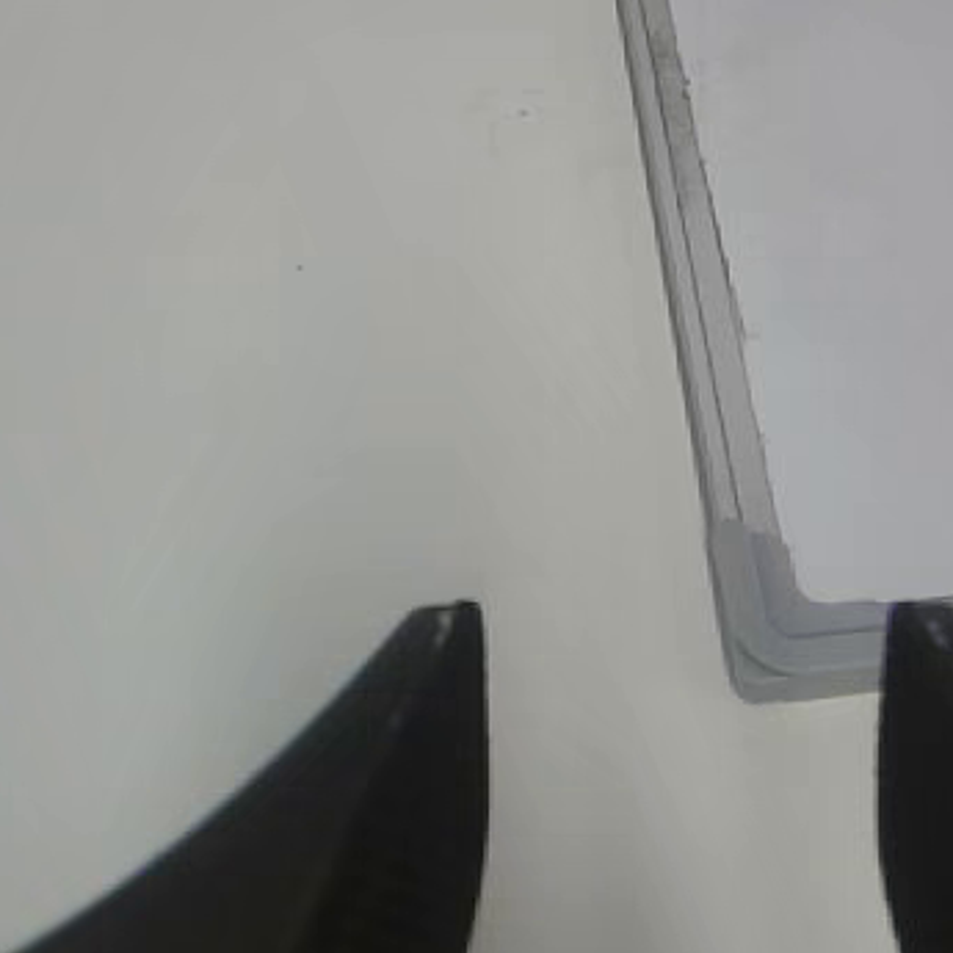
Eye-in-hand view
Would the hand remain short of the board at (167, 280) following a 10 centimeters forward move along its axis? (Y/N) Y.
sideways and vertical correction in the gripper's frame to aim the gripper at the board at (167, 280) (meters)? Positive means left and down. 0.161, 0.068
